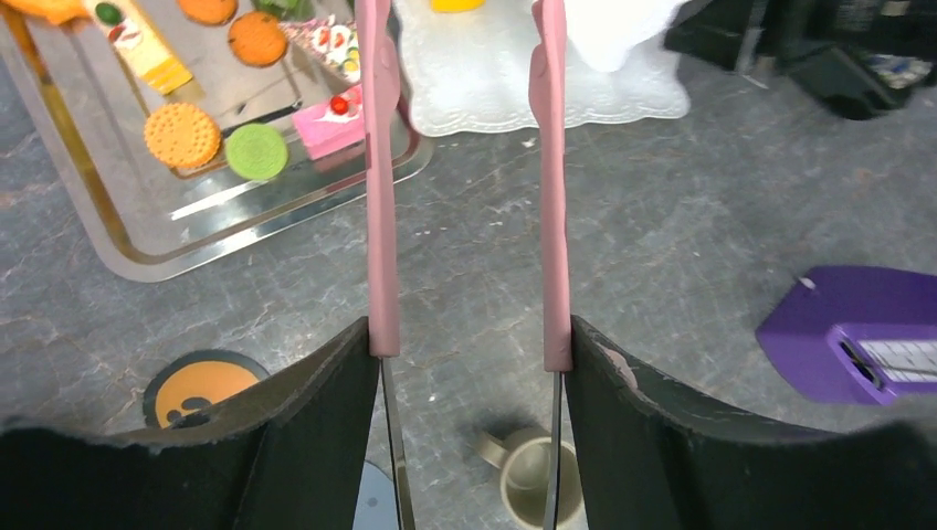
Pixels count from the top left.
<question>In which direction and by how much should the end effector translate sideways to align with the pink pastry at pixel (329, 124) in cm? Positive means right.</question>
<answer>-10.2</answer>
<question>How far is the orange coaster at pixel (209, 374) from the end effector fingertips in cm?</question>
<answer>28.3</answer>
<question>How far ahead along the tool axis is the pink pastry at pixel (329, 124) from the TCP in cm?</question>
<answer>21.9</answer>
